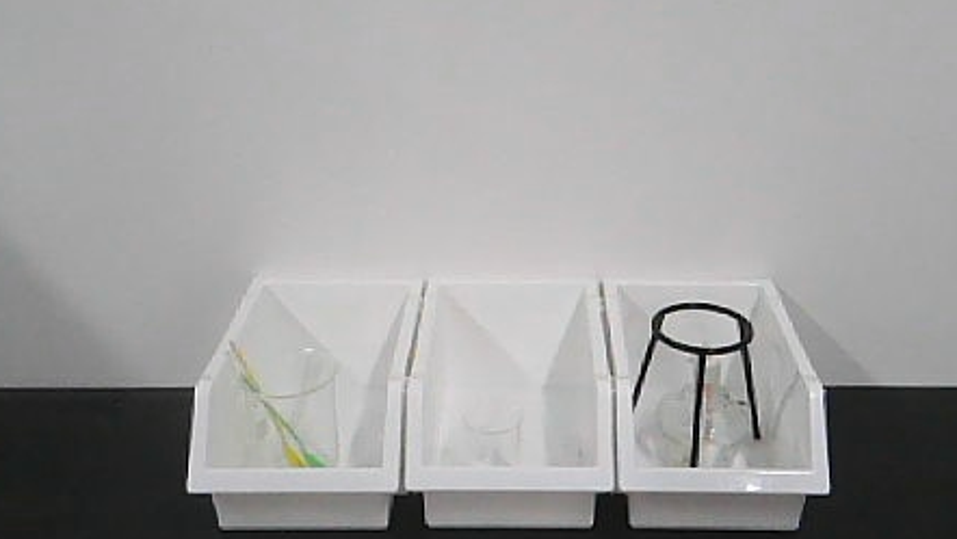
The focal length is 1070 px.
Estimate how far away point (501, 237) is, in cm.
95.2
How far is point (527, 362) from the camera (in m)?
0.987
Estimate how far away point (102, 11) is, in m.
0.877
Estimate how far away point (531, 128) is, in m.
0.913
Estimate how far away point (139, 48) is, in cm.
88.9
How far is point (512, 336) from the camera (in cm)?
97.5
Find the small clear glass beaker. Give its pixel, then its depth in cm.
(494, 425), 93.2 cm
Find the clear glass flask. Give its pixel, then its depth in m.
(724, 401), 0.877 m
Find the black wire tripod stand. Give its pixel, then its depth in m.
(737, 347), 0.972 m
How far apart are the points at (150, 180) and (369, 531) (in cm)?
36.8
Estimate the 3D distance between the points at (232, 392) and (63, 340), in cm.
26.8
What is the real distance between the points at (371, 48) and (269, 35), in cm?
8.4
